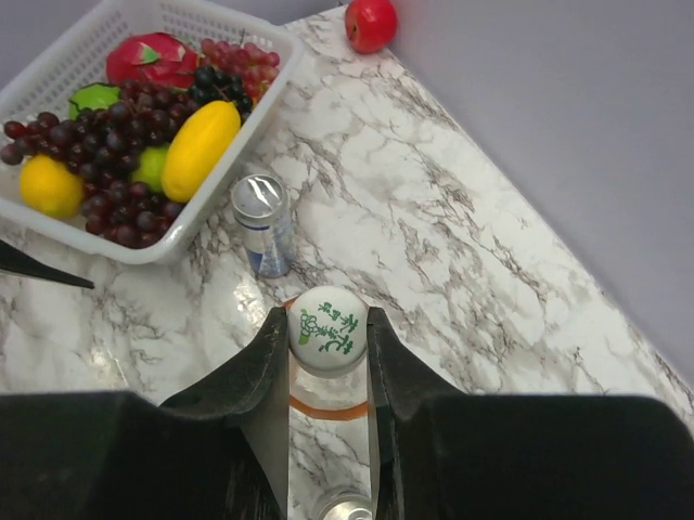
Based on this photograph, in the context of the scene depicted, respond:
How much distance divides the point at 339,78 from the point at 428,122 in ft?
0.50

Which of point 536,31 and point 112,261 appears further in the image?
point 112,261

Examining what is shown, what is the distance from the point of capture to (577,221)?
522mm

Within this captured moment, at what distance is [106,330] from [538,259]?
0.51m

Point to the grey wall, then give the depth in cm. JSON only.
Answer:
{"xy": [564, 130], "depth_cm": 47.7}

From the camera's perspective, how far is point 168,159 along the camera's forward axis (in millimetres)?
440

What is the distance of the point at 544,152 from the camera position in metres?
0.52

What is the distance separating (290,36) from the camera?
524 millimetres

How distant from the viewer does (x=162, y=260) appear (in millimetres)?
450

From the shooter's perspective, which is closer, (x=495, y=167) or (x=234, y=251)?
(x=234, y=251)

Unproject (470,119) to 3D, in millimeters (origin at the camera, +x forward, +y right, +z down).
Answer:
(605, 171, -204)

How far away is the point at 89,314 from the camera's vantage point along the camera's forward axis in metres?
0.46

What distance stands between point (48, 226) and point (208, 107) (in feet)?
0.63

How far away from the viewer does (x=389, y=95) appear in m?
0.64

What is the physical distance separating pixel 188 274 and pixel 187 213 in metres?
0.11

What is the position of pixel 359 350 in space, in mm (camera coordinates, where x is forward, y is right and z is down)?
(134, 3, 28)

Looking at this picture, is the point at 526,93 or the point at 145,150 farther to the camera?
the point at 526,93

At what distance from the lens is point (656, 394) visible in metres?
0.47
